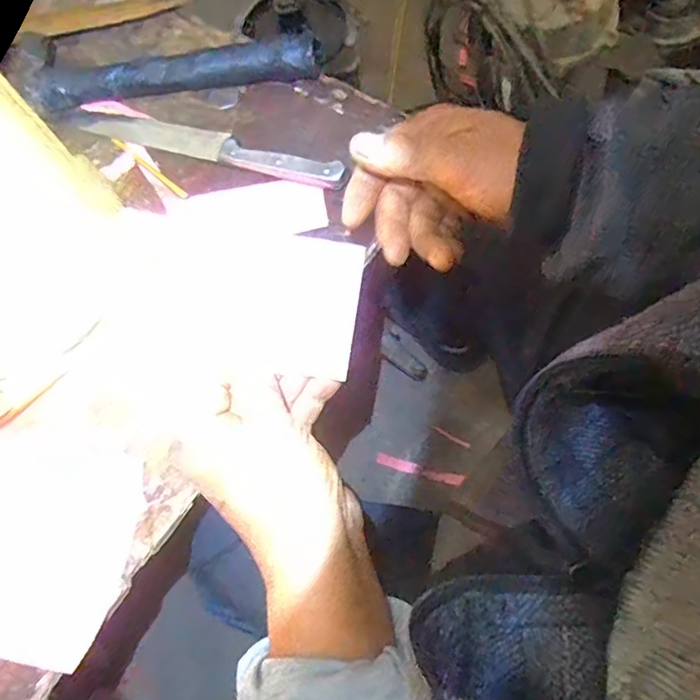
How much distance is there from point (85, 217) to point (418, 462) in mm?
698

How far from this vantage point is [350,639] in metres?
0.271

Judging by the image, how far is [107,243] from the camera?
0.491 m

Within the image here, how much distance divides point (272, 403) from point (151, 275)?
23.2cm

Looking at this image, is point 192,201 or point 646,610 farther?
point 192,201

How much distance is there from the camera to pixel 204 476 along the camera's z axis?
0.992 ft

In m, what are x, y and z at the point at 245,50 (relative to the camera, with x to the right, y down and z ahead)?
(-0.093, -0.265, 0.503)

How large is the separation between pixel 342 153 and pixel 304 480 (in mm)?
318

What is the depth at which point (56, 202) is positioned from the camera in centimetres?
48.7

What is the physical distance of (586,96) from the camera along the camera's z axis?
84.3 centimetres

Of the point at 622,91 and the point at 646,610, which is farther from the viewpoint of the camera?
the point at 622,91

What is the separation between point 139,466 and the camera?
43.6 cm

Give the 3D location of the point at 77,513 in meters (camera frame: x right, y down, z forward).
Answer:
(-0.204, 0.122, 0.424)

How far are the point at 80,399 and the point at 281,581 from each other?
25.7 cm

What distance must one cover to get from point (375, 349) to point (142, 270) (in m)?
0.608

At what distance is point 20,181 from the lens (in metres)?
0.483

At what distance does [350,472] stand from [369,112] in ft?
2.131

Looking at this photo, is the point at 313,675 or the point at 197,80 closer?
the point at 313,675

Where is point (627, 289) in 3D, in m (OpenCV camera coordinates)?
(0.164, -0.036, 0.336)

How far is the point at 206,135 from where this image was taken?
0.514 m

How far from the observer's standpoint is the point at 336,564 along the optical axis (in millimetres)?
277

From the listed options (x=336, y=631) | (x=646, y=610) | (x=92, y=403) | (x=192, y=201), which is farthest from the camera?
(x=192, y=201)

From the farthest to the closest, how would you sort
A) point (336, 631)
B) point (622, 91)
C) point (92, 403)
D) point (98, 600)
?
point (622, 91), point (92, 403), point (98, 600), point (336, 631)
